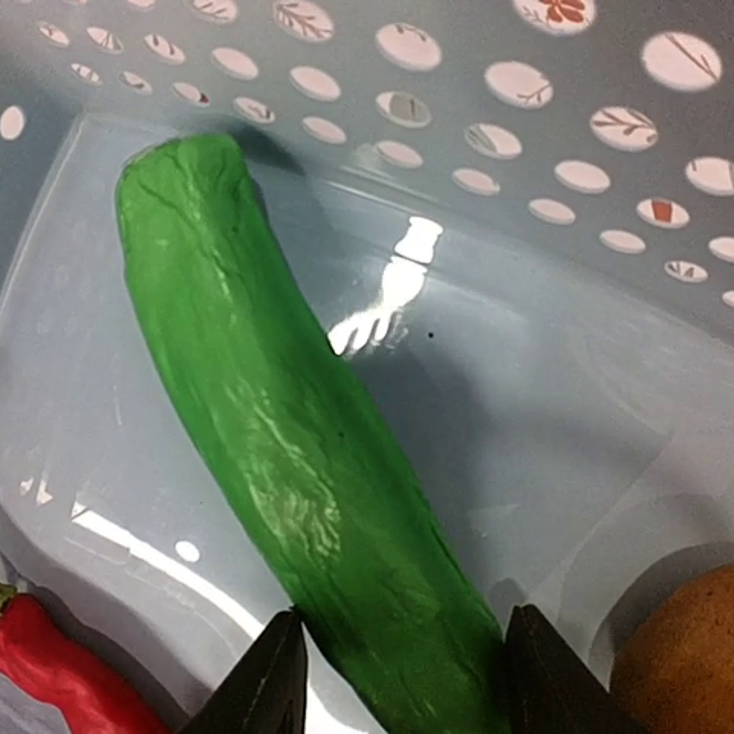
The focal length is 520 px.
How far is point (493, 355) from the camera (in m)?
0.109
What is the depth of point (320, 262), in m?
0.109
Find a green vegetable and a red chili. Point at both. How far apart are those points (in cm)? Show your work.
Green vegetable: at (289, 431), depth ≈ 7.7 cm
Red chili: at (57, 672), depth ≈ 8.6 cm
Offset in the image plane ≈ 8.5 cm
Depth offset = 8.6 − 7.7 = 0.9 cm
Straight-line distance = √(offset in the image plane² + depth offset²) = √(8.5² + 0.9²) = 8.5 cm
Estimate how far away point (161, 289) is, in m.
0.080
